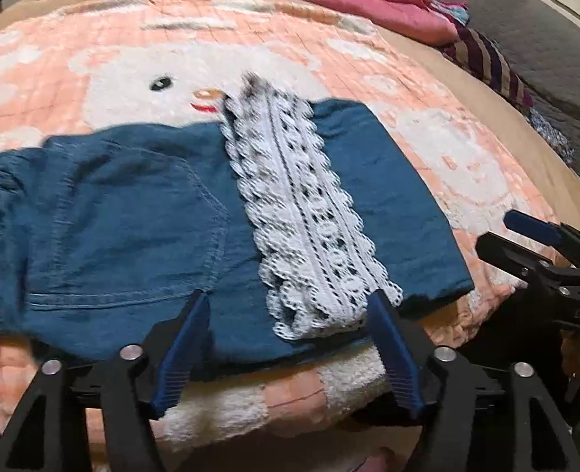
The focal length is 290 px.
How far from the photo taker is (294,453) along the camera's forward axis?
0.478 m

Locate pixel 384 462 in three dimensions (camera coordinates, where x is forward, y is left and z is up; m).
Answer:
(0.387, -0.171, -0.409)

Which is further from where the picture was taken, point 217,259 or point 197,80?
point 197,80

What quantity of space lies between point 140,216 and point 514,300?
0.359m

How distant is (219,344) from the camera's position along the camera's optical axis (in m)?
0.140

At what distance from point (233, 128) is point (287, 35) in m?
0.360

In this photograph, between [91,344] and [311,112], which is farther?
[311,112]

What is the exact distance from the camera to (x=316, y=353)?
16.2 centimetres

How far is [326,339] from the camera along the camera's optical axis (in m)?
0.162

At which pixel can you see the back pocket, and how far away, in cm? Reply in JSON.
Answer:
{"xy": [135, 225], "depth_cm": 14.9}

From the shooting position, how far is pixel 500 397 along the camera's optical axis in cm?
6.0

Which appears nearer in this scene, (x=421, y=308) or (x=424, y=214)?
(x=421, y=308)

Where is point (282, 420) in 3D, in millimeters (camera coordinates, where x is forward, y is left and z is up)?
(158, 4, -117)

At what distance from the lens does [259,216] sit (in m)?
0.180

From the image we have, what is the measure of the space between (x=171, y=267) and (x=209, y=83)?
9.55 inches

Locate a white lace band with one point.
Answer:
(306, 225)

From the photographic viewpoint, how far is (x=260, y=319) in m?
0.156

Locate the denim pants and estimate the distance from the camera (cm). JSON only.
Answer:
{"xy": [121, 244], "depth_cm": 13.9}

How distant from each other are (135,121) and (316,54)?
328mm

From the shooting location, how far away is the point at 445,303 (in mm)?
207
